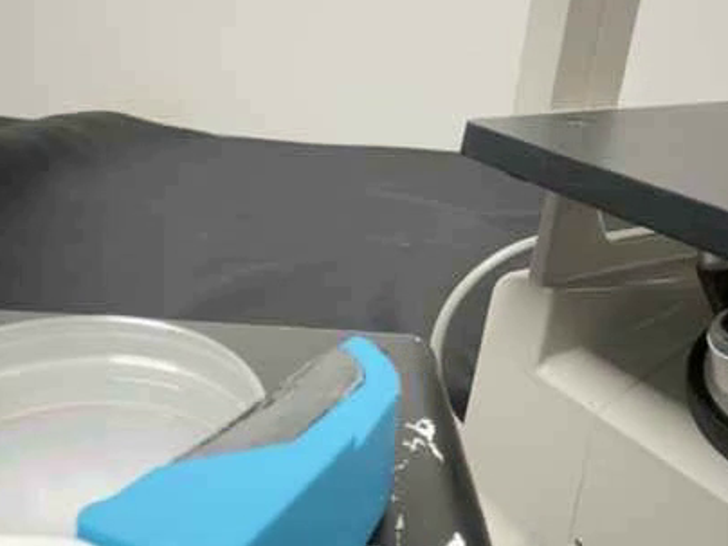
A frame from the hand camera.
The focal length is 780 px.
<question>Please report the distance between the lens and point x=292, y=29. No need to be exact. Tell me briefly.</question>
<answer>Point x=292, y=29 sits 105 centimetres from the camera.</answer>
<question>Range to point x=669, y=74? No need to be exact. Tell me briefly.</question>
<answer>The z-distance from the camera to point x=669, y=74 is 103 centimetres.</answer>
<question>Point x=536, y=278 and point x=101, y=179: which of them is farther from the lens? Tell me briefly.</question>
<answer>Between point x=536, y=278 and point x=101, y=179, the greater distance from the camera belongs to point x=101, y=179.</answer>
<question>Which is nearer to the camera, would you say: point x=683, y=175 or point x=415, y=289? Tell me briefly.</question>
<answer>Of point x=683, y=175 and point x=415, y=289, the shallower in depth is point x=683, y=175.</answer>
<question>I'd like the distance from the camera to point x=132, y=184. No need to be exact. Tell me briefly.</question>
<answer>Measured from the camera, point x=132, y=184 is 81 centimetres away.</answer>
